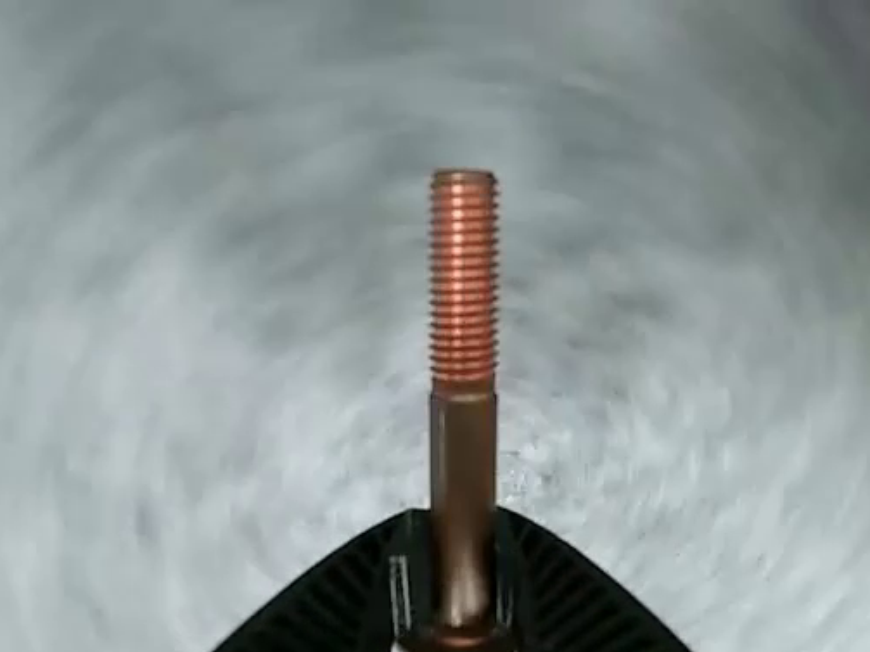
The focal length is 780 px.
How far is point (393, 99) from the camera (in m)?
0.14
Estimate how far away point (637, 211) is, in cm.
15.4
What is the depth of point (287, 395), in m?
0.16
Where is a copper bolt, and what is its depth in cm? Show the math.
Position in the image: (462, 194)
Endpoints: (462, 170), (462, 630)
Apparent size = 630 - 170 = 460 px
Real size ~ 6.8 cm
Depth = focal length * real size / apparent size = 780 * 6.8 / 460 = 11.5 cm
